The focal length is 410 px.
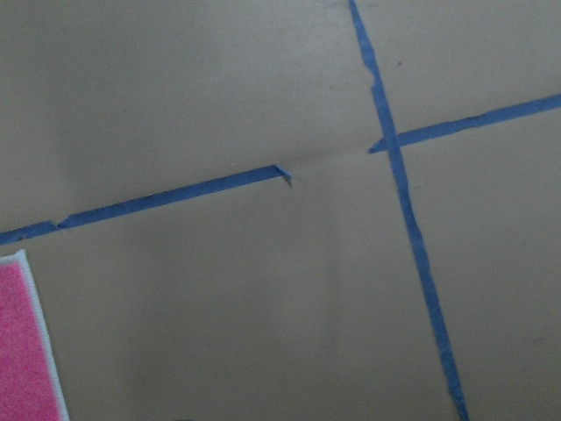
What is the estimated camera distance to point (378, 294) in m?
0.308

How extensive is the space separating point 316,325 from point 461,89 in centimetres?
21.3

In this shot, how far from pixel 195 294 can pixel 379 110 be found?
20.0cm

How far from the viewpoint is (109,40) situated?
0.320m

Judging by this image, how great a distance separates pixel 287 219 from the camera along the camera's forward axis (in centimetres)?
31.1

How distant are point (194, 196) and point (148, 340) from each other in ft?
0.382

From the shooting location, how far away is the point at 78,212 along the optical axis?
316 mm

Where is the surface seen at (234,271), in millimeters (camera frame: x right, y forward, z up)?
(-36, 311, -48)

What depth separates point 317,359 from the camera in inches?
12.10

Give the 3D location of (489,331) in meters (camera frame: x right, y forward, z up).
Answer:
(0.157, 0.305, -0.092)

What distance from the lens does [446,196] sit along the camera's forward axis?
0.309 m

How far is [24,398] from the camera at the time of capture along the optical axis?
0.309m

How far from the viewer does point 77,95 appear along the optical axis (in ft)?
1.046

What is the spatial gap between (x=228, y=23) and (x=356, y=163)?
0.149 metres

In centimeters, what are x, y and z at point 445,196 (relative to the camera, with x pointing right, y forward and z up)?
(12.5, 30.9, 1.0)

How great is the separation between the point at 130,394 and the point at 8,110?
24.2 cm

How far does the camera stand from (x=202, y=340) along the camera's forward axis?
1.017 ft

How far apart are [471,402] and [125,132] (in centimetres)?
33.4
